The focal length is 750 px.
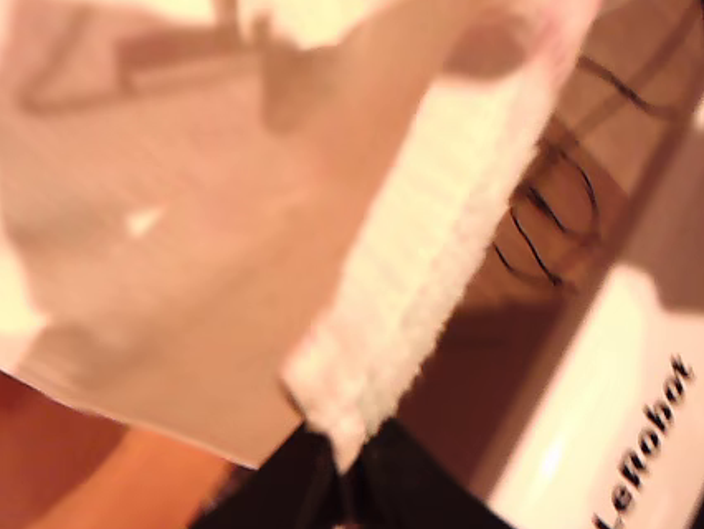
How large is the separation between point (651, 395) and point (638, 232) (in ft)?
0.32

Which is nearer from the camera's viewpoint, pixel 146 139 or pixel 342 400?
pixel 342 400

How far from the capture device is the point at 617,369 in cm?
43.7

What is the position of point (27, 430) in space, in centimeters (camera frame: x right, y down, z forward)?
(-12.7, 6.5, 28.9)

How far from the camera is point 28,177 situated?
300 millimetres

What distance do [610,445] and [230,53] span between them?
0.976 ft

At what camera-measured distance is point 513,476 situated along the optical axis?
40.0 cm

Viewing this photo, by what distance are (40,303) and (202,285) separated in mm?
67

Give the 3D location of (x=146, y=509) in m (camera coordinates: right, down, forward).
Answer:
(-0.084, 0.101, 0.305)

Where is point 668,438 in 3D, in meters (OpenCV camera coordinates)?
(0.187, 0.103, 0.451)

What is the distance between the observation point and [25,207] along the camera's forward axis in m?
0.30

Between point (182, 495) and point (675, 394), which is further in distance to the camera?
point (675, 394)

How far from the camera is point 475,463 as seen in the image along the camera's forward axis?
0.41m

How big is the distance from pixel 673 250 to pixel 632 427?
4.41 inches

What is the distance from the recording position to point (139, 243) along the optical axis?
322mm

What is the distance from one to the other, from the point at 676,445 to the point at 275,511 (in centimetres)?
42.2

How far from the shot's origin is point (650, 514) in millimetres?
439

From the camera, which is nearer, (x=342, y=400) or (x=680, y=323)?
(x=342, y=400)

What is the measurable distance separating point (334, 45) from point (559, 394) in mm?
224

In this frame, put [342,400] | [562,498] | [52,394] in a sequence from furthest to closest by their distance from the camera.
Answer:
[562,498] → [52,394] → [342,400]

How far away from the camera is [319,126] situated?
36.1 cm

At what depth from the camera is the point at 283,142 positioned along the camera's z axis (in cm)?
35.5

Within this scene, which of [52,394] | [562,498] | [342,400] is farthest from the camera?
[562,498]
